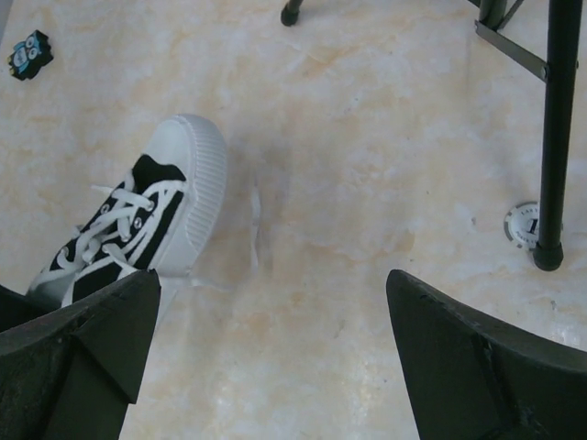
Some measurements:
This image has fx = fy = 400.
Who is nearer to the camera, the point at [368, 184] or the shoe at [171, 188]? the shoe at [171, 188]
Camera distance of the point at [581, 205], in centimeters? 31.1 centimeters
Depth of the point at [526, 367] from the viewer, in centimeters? 6.7 centimeters
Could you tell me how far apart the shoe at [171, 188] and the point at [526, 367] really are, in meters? 0.260 meters
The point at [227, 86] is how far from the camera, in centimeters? 45.1 centimeters
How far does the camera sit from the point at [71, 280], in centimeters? 28.4 centimeters
